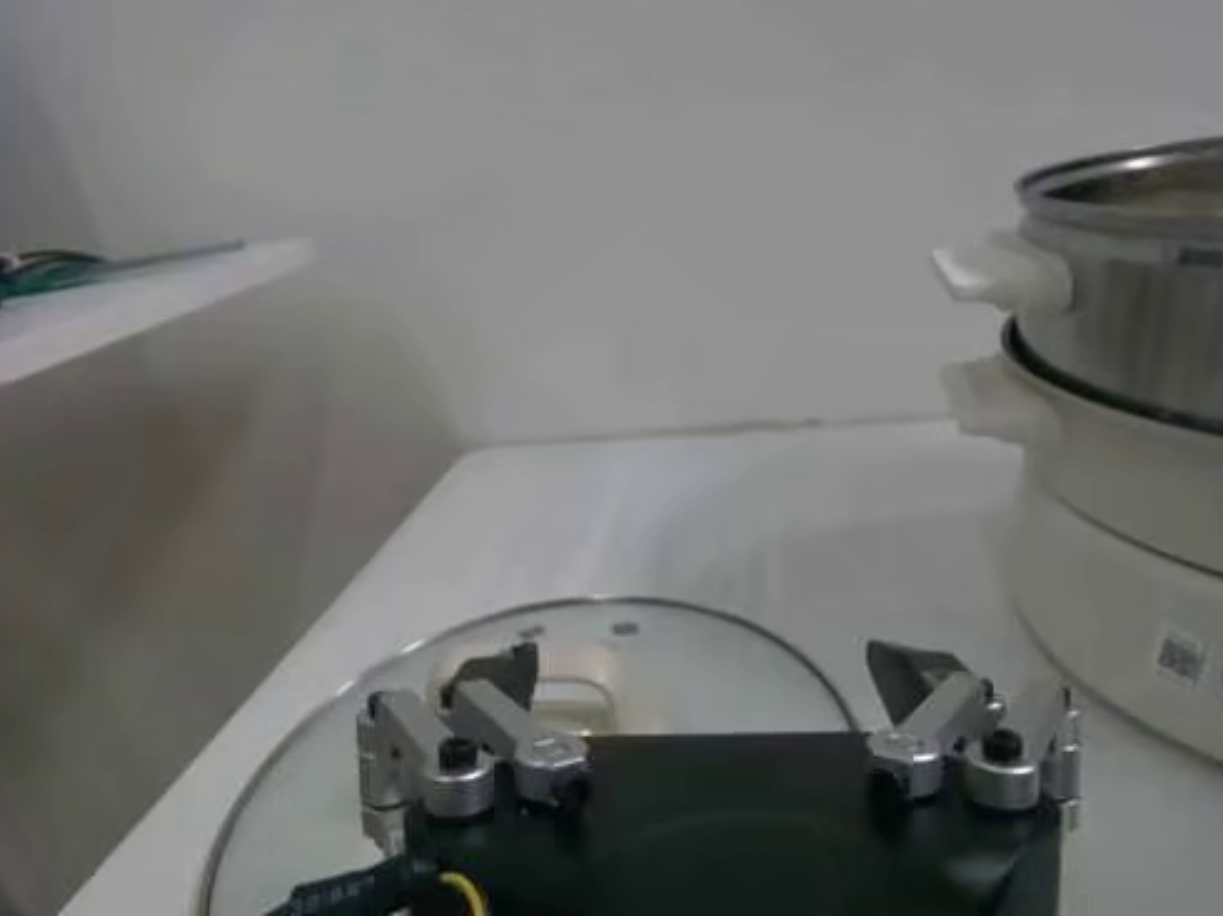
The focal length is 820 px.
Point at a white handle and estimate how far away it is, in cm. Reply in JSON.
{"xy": [994, 270], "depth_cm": 33.7}
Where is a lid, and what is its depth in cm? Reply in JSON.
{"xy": [650, 665], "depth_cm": 43.3}
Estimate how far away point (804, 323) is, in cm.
68.6
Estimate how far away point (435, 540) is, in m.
0.60
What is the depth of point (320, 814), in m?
0.37
